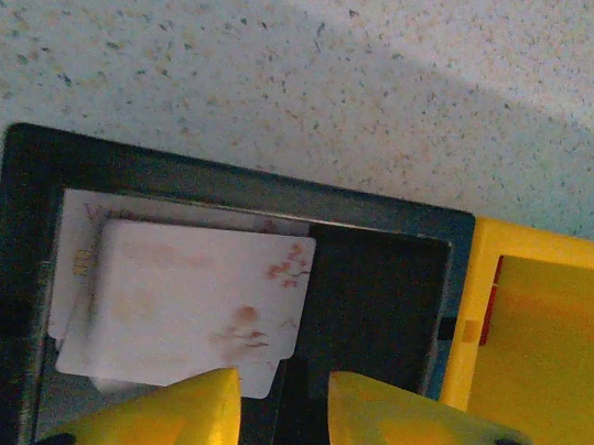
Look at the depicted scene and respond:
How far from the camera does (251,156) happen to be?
176mm

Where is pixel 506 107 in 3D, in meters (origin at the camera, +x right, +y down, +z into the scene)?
(0.117, -0.064, 0.246)

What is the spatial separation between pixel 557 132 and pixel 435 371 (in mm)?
208

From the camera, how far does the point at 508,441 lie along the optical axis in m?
0.06

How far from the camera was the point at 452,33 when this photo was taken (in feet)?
0.73

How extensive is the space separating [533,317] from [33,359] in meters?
0.22

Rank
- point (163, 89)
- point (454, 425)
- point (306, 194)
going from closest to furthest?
point (454, 425), point (306, 194), point (163, 89)

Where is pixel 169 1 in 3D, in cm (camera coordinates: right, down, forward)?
(-4.7, -8.0, 15.5)

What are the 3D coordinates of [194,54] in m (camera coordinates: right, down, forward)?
(-0.039, -0.063, 0.162)

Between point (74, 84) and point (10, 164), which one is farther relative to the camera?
point (74, 84)

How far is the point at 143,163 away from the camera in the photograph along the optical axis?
84mm

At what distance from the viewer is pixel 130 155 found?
8.3 centimetres

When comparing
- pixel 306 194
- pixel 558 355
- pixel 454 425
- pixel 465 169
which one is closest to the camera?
pixel 454 425

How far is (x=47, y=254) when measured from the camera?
7.8cm

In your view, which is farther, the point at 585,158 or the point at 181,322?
the point at 585,158

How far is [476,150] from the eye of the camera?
0.781ft

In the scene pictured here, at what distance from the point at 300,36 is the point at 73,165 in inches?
5.13

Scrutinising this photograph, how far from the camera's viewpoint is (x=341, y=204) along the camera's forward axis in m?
0.11

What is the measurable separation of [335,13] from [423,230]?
0.381 feet

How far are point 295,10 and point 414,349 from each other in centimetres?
14.0

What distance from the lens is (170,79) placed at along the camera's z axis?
158 mm

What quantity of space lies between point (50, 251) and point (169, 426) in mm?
39

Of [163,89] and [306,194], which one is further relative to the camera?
[163,89]
